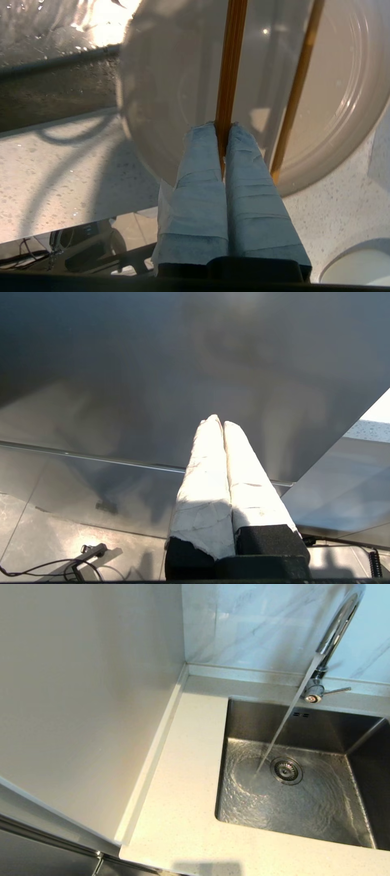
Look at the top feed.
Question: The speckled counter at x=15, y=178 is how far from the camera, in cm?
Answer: 21.7 cm

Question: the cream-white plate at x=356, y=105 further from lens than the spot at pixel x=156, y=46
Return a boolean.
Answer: true

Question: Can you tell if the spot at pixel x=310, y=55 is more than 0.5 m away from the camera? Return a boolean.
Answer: false

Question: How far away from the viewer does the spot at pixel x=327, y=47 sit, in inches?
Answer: 7.9 in

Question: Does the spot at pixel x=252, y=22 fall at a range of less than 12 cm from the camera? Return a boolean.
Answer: false

